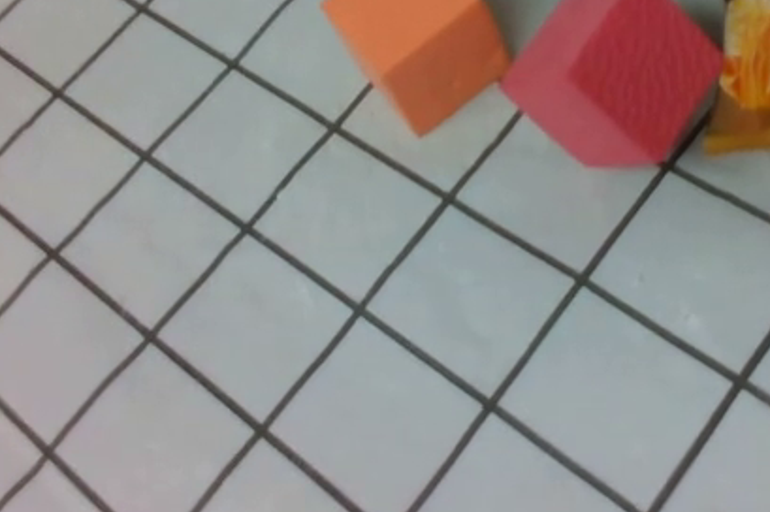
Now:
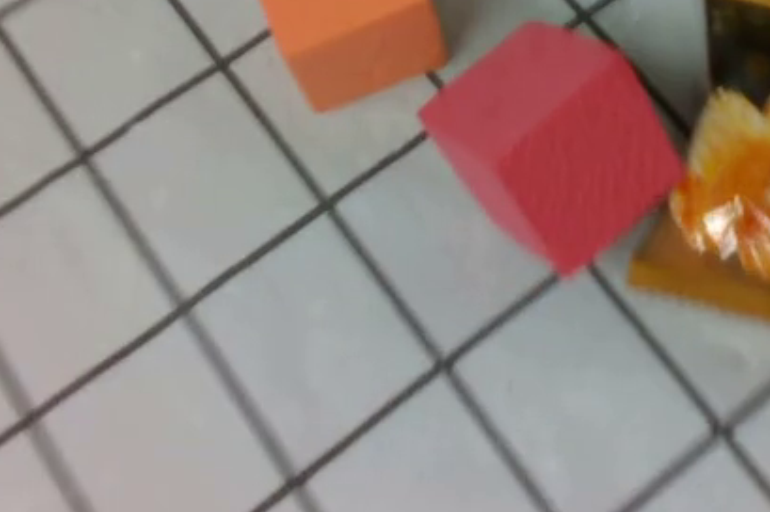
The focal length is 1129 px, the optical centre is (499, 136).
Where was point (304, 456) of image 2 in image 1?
[489, 386]
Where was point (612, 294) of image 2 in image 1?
[703, 185]
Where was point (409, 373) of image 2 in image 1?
[556, 296]
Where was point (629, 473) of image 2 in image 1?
[765, 313]
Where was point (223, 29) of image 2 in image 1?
[327, 103]
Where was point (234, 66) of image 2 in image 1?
[344, 126]
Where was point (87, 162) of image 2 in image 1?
[250, 231]
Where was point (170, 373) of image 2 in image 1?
[362, 360]
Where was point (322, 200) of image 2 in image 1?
[444, 196]
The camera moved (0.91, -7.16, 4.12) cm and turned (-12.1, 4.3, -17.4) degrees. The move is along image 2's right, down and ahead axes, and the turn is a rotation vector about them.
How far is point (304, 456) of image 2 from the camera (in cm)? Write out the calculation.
Same point in image 1: (489, 386)
Lens distortion: small
Without the rotation = (489, 386) rotated by (12.1, -4.3, 17.4) degrees = (369, 121)
Disparity in y = 121 − 456 = -335 px
Pixels from centre = 121 − 136 = -15 px
Depth = (focal length × move down − pixels from centre × move ahead) ÷ disparity = (1129 × (-7.16) − (-15) × 4.12) ÷ (-335) = (-8083.64 − (-61.8)) ÷ (-335) = -8021.84 ÷ (-335) = 23.9 cm
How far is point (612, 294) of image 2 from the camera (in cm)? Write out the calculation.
Same point in image 1: (703, 185)
Lens distortion: small
Without the rotation = (703, 185) rotated by (12.1, -4.3, 17.4) degrees = (631, -5)
Disparity in y = -5 − 294 = -299 px
Pixels from centre = -5 − 136 = -141 px
Depth = (focal length × move down − pixels from centre × move ahead) ÷ disparity = (1129 × (-7.16) − (-141) × 4.12) ÷ (-299) = (-8083.64 − (-580.92)) ÷ (-299) = -7502.72 ÷ (-299) = 25.1 cm
